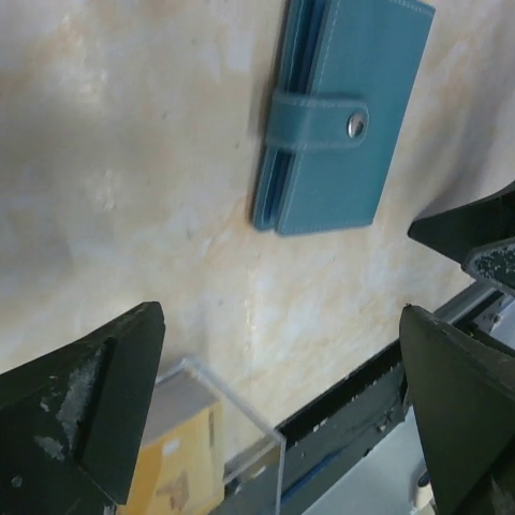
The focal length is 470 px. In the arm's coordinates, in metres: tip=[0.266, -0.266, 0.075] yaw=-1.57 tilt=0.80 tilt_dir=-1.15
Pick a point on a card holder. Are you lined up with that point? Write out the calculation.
Card holder: at (354, 40)
Where the gripper would land if lowered straight down: (173, 245)
Error right in the image ≈ 0.077 m
Error up in the image ≈ 0.072 m
Image right, in the arm's axes = (cos(yaw), sin(yaw)) = (cos(-1.57), sin(-1.57)) = (0.001, -1.000)
Image up, in the arm's axes = (-sin(yaw), cos(yaw)) = (1.000, 0.001)
Move = error right × image right + error up × image up = 0.077 × (0.001, -1.000) + 0.072 × (1.000, 0.001) = (0.072, -0.077) m
Target = tip + move = (0.266, -0.266) + (0.072, -0.077) = (0.338, -0.343) m
Length of the move = √(0.072² + (-0.077)²) = 0.105 m
Lined up (within 0.02 m)? 0.105 ≥ 0.02, so no
